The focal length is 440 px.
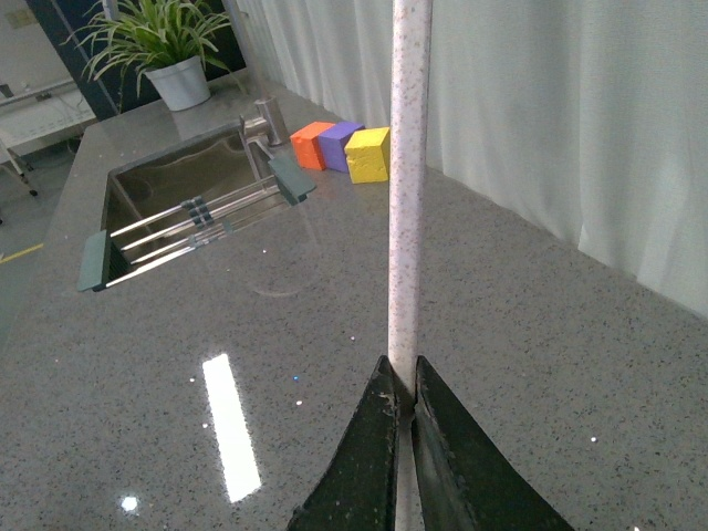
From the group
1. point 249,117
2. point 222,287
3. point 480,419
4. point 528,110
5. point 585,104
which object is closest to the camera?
point 480,419

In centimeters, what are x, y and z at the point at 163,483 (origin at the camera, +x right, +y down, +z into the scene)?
(-15.6, 17.4, 35.7)

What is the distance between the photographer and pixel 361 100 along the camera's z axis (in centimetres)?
80.1

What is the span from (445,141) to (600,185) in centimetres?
25.1

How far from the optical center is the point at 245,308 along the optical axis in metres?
0.519

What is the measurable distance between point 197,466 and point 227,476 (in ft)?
0.106

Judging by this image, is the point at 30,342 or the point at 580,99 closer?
the point at 580,99

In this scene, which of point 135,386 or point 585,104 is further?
point 135,386

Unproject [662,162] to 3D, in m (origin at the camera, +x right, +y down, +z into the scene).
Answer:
(0.239, -0.085, 0.339)

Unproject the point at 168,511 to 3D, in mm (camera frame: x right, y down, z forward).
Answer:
(-143, 186, 336)

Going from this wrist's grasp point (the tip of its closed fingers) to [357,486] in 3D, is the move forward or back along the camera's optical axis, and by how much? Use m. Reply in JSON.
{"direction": "back", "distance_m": 0.037}

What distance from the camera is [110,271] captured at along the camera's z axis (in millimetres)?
695

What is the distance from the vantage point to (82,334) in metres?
0.564

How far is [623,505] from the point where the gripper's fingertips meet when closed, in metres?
0.255

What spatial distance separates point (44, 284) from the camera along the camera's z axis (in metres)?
0.705

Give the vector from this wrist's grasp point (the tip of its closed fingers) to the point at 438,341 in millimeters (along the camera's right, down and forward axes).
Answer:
(69, 42, 303)

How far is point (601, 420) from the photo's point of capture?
1.011ft

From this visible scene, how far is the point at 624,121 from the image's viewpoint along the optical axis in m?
0.352

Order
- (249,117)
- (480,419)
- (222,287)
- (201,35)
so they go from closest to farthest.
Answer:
(480,419), (222,287), (249,117), (201,35)

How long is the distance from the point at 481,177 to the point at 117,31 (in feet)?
3.793

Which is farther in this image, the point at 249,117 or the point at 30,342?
the point at 249,117

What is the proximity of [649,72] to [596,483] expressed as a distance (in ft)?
0.947

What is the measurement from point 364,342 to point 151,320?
0.963ft

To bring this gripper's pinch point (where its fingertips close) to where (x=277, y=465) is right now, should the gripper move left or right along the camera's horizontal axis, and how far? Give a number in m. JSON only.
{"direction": "left", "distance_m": 0.068}

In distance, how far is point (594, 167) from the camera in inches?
15.70

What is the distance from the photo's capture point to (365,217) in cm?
61.3

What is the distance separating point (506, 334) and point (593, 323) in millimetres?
73
